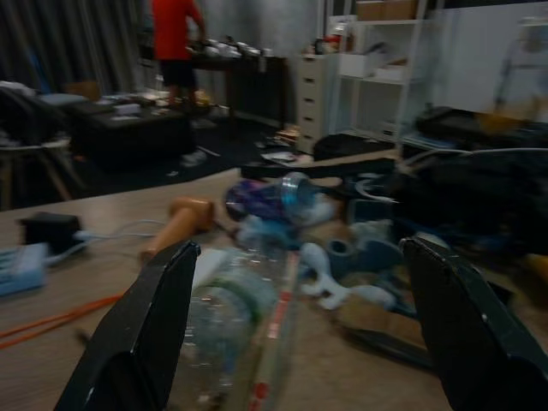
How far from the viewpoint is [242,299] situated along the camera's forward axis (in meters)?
0.254

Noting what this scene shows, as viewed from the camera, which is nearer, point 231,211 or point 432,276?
point 432,276

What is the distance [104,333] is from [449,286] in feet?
0.253

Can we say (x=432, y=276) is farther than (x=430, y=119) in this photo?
No

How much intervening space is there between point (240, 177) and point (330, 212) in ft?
0.678

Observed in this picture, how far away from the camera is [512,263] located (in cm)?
38.5

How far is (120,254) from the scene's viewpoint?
42.0cm

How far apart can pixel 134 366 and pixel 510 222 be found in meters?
0.409

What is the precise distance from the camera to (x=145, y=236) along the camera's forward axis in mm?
453

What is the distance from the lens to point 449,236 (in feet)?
1.318

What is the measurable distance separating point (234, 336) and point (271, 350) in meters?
0.064

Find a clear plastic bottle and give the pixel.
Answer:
(227, 299)

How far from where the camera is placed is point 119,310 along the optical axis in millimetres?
73

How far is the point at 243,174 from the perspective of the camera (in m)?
0.615

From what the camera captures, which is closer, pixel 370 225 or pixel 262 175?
pixel 370 225

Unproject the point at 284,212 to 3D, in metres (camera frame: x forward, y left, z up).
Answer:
(0.395, -0.008, -0.011)

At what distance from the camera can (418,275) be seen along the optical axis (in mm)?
101

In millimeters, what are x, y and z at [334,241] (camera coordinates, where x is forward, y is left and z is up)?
(373, -60, -41)
